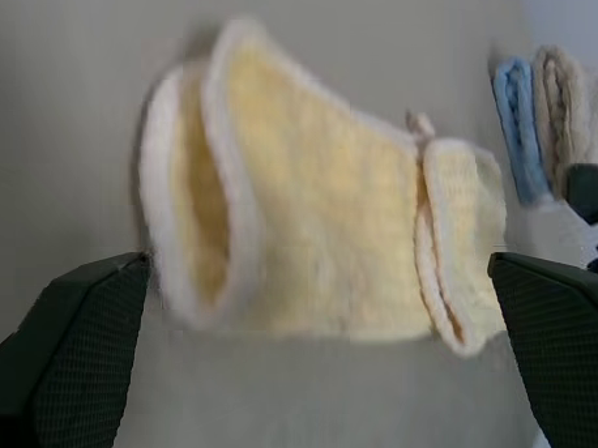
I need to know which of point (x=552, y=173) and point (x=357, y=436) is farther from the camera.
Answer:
point (x=552, y=173)
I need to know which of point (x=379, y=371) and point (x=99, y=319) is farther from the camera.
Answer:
point (x=379, y=371)
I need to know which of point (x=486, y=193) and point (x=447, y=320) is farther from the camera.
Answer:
point (x=486, y=193)
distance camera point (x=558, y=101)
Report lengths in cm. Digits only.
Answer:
49.1
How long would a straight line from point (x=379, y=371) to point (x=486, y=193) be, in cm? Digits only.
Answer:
17.0
